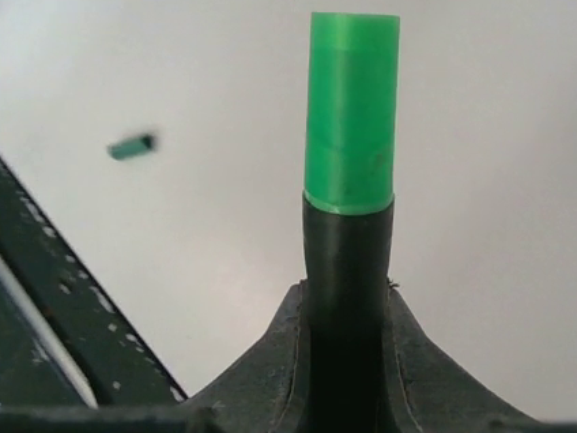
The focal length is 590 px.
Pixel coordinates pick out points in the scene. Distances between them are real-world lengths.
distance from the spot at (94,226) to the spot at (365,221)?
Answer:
about 371 millimeters
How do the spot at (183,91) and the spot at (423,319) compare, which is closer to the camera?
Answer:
the spot at (423,319)
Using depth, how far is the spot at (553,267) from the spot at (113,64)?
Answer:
about 339 millimeters
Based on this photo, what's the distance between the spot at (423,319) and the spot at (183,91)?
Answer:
about 228 millimeters
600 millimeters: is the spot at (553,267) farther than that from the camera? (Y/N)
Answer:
N
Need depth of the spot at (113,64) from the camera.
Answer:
about 452 millimeters
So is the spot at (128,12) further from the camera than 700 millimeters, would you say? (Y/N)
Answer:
N
